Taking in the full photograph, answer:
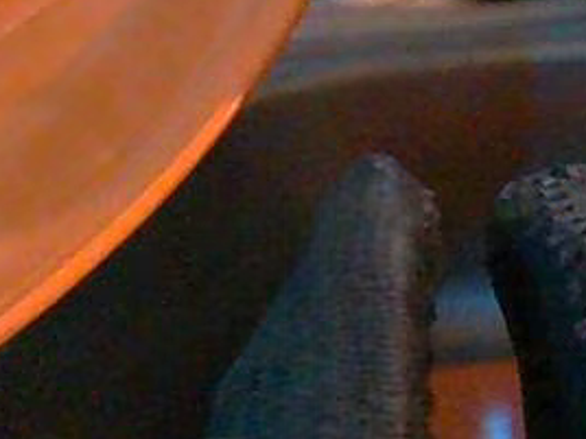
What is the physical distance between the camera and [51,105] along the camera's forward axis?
31.1 cm

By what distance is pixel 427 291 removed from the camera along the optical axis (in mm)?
79

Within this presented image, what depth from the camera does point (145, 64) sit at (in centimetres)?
29.0

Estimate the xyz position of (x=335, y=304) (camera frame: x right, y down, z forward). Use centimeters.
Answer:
(0.4, 0.7, 7.2)

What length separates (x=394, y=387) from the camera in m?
0.07

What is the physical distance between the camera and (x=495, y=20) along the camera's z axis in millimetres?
504

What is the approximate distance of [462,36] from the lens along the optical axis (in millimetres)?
499

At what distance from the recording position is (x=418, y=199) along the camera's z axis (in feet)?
0.31

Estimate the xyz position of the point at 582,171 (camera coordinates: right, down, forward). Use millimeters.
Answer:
(31, -5, 92)

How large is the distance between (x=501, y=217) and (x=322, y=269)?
0.98 inches

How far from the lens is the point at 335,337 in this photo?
0.07 m

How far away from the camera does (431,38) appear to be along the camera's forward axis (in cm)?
50.3

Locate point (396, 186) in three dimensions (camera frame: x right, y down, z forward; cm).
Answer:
(1.1, -0.4, 9.3)
